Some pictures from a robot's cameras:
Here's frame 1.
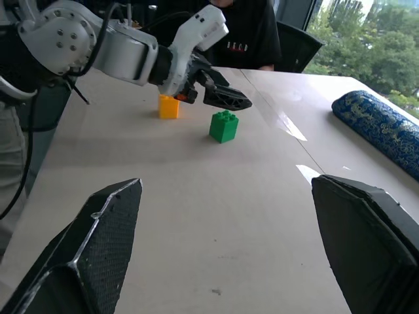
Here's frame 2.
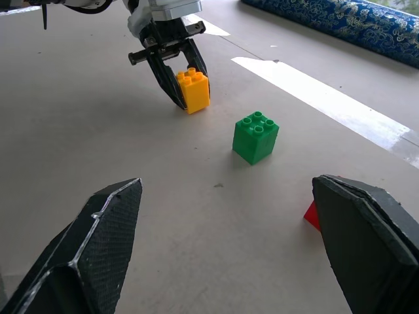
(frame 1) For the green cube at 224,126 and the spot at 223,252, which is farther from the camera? the green cube at 224,126
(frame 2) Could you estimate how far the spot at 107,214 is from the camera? 0.071 meters
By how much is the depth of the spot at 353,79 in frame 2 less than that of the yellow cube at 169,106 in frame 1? 0.077 meters
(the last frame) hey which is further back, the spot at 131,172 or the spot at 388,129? the spot at 388,129
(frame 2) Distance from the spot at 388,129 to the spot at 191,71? 0.234 meters
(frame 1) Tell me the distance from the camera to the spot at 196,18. 0.316 meters
